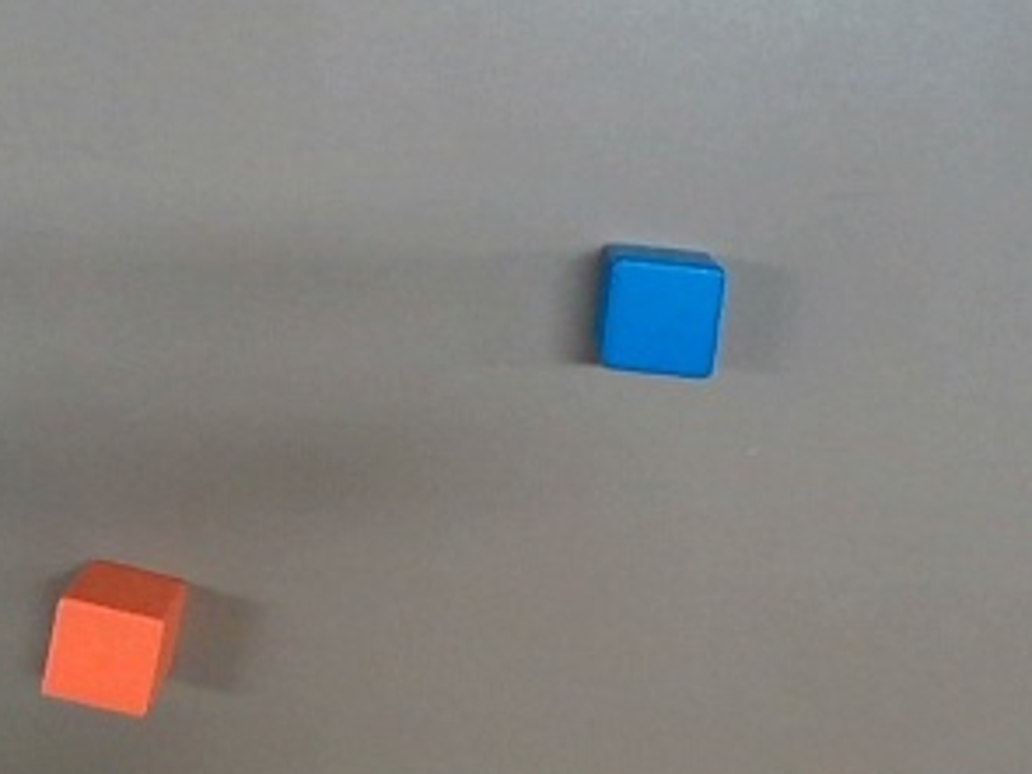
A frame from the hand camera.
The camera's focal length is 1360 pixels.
> If someone said the orange cube at column 117, row 618 is to the right of the blue block at column 662, row 302 in this photo, would they be wrong?
a. no b. yes
b.
> If a flashlight at the blue block at column 662, row 302 were aimed straight at the orange cube at column 117, row 618, which way across the photo would its beam point, left or right?
a. left b. right
a.
